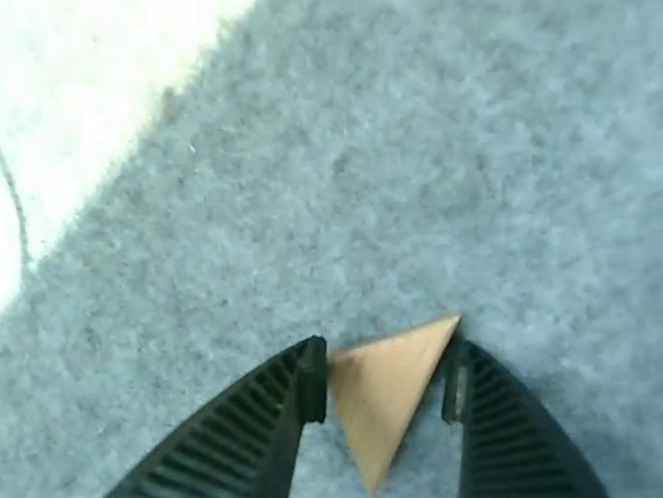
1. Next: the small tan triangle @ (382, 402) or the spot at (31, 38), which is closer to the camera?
the small tan triangle @ (382, 402)
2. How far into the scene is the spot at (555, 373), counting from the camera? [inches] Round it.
4 in
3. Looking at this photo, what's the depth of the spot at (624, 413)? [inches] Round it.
4 in
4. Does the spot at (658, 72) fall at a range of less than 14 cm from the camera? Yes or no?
yes
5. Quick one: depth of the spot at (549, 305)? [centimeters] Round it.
11 cm
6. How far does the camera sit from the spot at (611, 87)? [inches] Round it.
4 in
